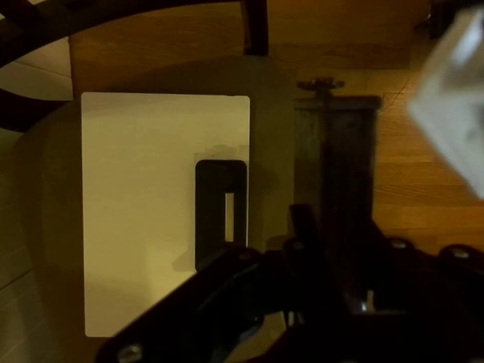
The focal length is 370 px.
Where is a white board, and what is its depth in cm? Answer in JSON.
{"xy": [139, 201], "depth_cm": 44.0}
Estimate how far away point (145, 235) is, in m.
0.444
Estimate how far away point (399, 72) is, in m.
0.891
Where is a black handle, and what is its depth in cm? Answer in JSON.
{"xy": [209, 211], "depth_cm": 42.9}
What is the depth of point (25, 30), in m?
0.348
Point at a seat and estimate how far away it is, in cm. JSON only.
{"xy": [271, 130], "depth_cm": 44.2}
